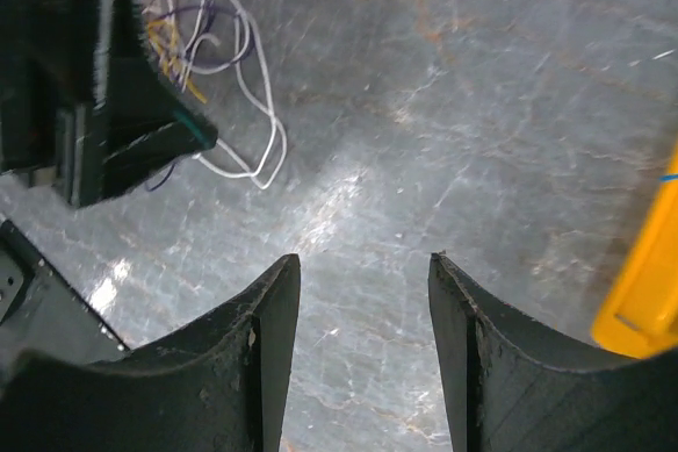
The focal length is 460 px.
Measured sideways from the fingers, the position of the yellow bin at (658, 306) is 4.9in right.
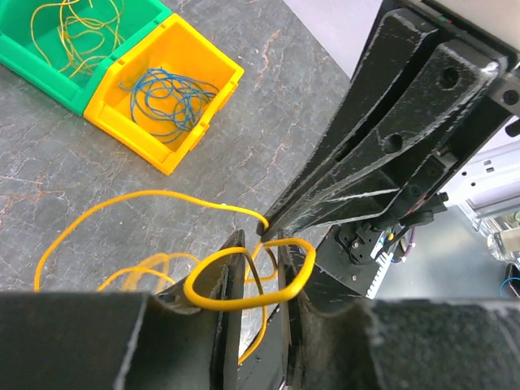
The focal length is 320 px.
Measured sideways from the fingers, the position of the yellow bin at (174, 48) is 4.9in left.
